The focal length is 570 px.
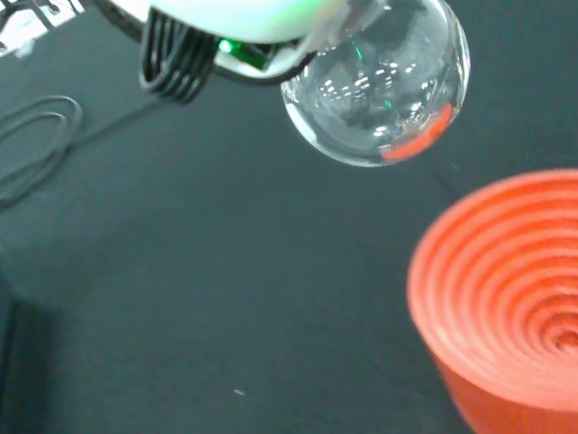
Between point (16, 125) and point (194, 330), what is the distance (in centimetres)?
38.9

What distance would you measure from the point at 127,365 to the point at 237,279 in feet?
0.239

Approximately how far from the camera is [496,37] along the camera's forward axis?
14.99 inches

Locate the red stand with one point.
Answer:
(511, 300)

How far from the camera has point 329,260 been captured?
0.303 metres

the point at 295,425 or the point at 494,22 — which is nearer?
the point at 295,425

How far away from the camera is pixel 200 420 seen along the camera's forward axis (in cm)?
26.6

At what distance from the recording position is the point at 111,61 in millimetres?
602

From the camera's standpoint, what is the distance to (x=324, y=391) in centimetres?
25.2

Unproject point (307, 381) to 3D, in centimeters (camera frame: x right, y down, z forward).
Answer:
(0.8, 7.4, 25.9)

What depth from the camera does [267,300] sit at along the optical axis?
0.985ft

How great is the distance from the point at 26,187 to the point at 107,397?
256 millimetres

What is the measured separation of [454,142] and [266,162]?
122 millimetres

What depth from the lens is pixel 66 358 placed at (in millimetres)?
328

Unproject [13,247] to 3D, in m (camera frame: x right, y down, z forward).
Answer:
(-0.204, 0.023, 0.428)

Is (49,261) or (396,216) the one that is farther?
(49,261)

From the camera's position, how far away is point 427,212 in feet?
0.985

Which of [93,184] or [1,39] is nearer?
[93,184]
